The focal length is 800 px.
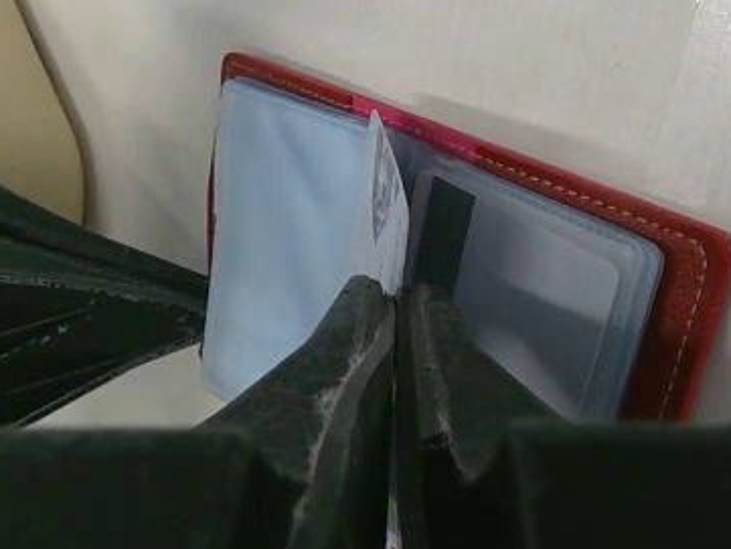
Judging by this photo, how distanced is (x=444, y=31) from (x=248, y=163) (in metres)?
0.067

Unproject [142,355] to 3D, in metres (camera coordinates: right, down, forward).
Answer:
(-0.067, 0.024, 0.249)

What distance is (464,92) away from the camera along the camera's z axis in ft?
0.563

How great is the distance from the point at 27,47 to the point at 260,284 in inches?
8.36

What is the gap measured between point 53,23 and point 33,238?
163 mm

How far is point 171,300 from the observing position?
0.790ft

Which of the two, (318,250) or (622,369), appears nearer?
(622,369)

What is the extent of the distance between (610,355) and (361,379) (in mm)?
67

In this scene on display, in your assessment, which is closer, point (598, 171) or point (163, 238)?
point (598, 171)

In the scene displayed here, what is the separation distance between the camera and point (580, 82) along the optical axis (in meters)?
0.149

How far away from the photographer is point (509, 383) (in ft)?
0.308

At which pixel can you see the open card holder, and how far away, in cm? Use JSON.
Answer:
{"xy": [689, 290], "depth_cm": 13.5}

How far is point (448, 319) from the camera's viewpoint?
119 mm

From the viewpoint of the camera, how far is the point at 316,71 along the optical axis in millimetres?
211

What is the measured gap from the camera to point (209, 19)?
25.0cm

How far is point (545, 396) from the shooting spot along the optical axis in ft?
0.510

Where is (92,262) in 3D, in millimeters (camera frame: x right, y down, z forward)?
(-78, -4, 233)

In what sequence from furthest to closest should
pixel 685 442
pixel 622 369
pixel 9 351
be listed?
pixel 9 351 → pixel 622 369 → pixel 685 442
